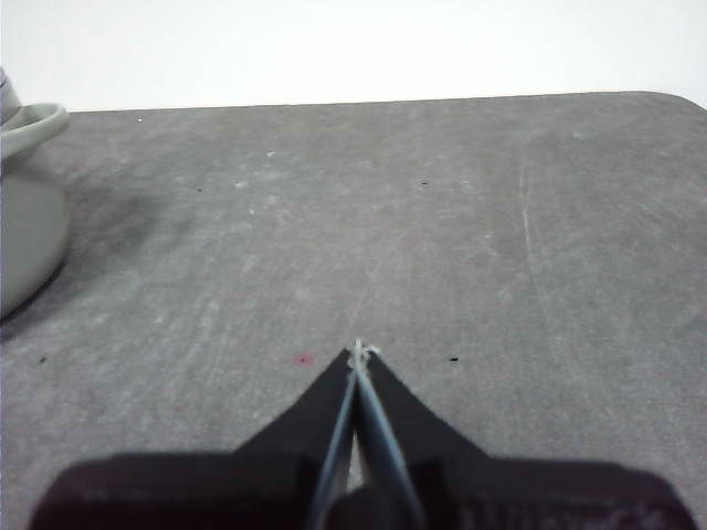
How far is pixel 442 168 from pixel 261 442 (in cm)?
46.1

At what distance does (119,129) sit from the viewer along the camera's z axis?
0.66 metres

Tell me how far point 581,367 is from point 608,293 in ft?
0.25

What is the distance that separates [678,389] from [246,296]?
10.42 inches

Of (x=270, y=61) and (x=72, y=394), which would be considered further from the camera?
(x=270, y=61)

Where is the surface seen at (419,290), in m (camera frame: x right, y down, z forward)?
(0.039, 0.019, 0.344)

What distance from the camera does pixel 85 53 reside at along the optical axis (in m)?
0.69

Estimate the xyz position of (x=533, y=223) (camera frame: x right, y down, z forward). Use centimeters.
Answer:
(14.1, -3.3, 41.3)

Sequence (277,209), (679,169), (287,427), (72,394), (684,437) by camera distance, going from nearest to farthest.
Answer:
(287,427) < (684,437) < (72,394) < (277,209) < (679,169)

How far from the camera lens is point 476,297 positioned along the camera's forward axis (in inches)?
13.20

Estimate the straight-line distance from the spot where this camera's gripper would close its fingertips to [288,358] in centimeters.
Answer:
17.0

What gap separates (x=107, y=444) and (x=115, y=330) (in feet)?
0.30

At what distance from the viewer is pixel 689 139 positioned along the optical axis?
0.55 m

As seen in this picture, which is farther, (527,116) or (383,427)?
(527,116)

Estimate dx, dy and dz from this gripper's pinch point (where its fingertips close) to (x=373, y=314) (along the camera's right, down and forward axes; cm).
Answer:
(0.8, 0.7, 19.2)

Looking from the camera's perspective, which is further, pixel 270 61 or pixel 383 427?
pixel 270 61

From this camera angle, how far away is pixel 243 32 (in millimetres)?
670

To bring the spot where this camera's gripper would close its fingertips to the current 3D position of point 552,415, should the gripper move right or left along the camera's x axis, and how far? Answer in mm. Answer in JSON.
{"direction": "right", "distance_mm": 97}

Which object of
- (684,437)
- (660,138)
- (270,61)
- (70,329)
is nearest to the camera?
(684,437)

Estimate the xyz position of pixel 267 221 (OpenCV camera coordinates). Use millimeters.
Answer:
(-83, -37, 436)

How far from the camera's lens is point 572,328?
30.6 cm

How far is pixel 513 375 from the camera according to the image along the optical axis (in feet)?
0.91

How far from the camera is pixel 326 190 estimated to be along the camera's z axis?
1.584 ft

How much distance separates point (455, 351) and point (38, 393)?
0.779 feet

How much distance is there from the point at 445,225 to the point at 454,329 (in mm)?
131

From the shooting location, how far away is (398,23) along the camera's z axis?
66.2 centimetres

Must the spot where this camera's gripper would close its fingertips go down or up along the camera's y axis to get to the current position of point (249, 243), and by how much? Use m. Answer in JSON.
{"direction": "up", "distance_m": 0.042}
